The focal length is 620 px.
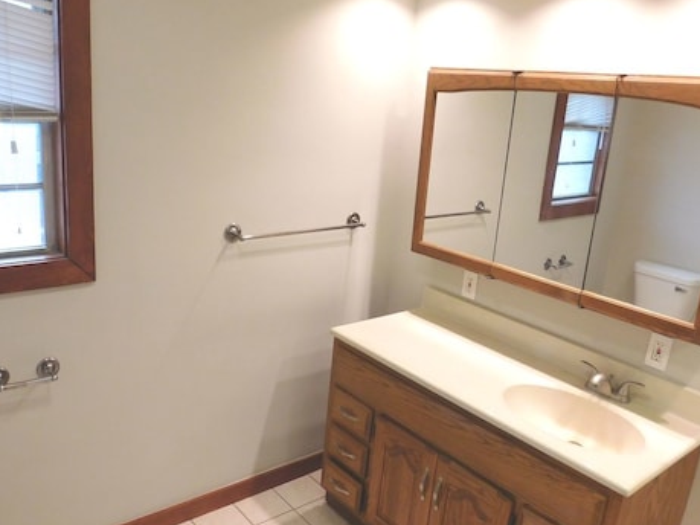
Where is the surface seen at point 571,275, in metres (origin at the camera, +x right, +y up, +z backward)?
(0.72, -0.04, -2.09)

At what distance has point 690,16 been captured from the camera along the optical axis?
1.79 metres

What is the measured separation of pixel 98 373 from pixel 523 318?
151 cm

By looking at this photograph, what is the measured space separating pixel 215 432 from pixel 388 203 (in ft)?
3.95

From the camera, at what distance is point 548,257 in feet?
7.11

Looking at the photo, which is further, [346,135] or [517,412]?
[346,135]

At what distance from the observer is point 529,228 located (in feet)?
7.31

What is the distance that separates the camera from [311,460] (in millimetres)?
2819

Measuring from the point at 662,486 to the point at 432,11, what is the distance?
1.87m

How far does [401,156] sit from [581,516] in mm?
1599

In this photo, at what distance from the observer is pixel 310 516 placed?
2529 millimetres

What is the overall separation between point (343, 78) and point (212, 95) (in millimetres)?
577

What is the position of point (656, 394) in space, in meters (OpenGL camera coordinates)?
(0.93, -0.40, -1.95)

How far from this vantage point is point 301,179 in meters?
2.42

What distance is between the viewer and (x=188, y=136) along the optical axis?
208 centimetres

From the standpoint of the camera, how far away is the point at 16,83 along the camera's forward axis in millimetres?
1705

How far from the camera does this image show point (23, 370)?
74.3 inches

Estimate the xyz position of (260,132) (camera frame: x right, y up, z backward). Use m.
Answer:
(-0.33, 0.48, -2.26)

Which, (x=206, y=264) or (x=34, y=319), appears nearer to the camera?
(x=34, y=319)

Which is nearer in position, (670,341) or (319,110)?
(670,341)

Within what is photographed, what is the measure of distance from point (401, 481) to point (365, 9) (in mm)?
1765
